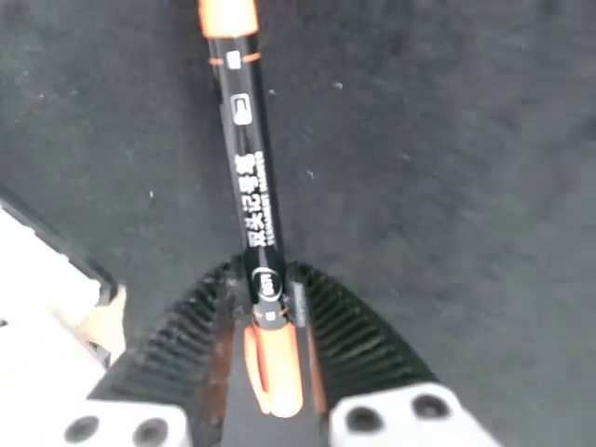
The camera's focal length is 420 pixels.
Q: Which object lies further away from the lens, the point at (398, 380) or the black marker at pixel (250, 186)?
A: Farther: the black marker at pixel (250, 186)
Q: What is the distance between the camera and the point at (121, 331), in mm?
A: Roughly 189 mm from the viewpoint.
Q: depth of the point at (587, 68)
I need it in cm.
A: Roughly 10.8 cm from the viewpoint.
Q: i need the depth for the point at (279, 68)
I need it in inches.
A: Approximately 4.8 in.
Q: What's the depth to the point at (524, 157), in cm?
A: The point at (524, 157) sits about 12.3 cm away.
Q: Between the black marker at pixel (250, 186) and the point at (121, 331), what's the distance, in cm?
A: Around 11.6 cm, point to point.
